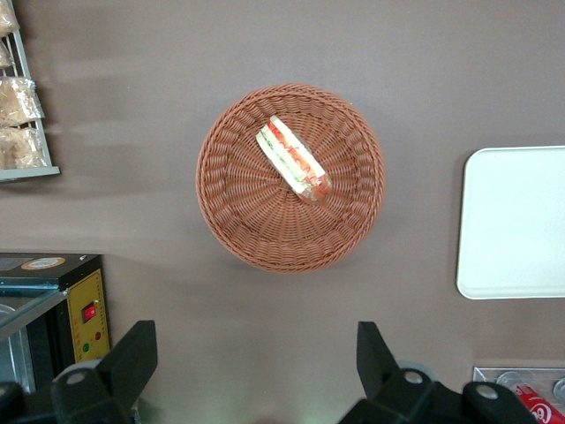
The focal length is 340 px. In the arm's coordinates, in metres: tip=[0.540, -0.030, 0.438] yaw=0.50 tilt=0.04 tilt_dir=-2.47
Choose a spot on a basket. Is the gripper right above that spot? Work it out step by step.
Basket: pixel (238, 221)
Where the gripper would land: (285, 204)
Error right in the picture ~ -0.080 m
Error up in the picture ~ -0.028 m
Picture right, in the arm's axes = (cos(yaw), sin(yaw)) = (cos(0.50), sin(0.50)) = (0.878, 0.479)
Picture up, in the arm's axes = (-sin(yaw), cos(yaw)) = (-0.479, 0.878)
Move = error right * picture right + error up * picture up = -0.080 * (0.878, 0.479) + (-0.028) * (-0.479, 0.878) = (-0.057, -0.063) m
New position = tip + move = (0.540, -0.030) + (-0.057, -0.063) = (0.483, -0.093) m
Length of the move = sqrt((-0.057)**2 + (-0.063)**2) = 0.085 m
Lined up (within 0.02 m)? 0.085 >= 0.02, so no
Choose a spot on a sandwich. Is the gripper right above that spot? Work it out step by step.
Sandwich: pixel (294, 161)
Where the gripper would land: (285, 204)
Error right in the picture ~ 0.015 m
Error up in the picture ~ 0.074 m
Picture right, in the arm's axes = (cos(yaw), sin(yaw)) = (cos(0.50), sin(0.50)) = (0.878, 0.479)
Picture up, in the arm's axes = (-sin(yaw), cos(yaw)) = (-0.479, 0.878)
Move = error right * picture right + error up * picture up = 0.015 * (0.878, 0.479) + 0.074 * (-0.479, 0.878) = (-0.022, 0.072) m
New position = tip + move = (0.540, -0.030) + (-0.022, 0.072) = (0.518, 0.042) m
Length of the move = sqrt((-0.022)**2 + 0.072**2) = 0.075 m
Lined up (within 0.02 m)? 0.075 >= 0.02, so no
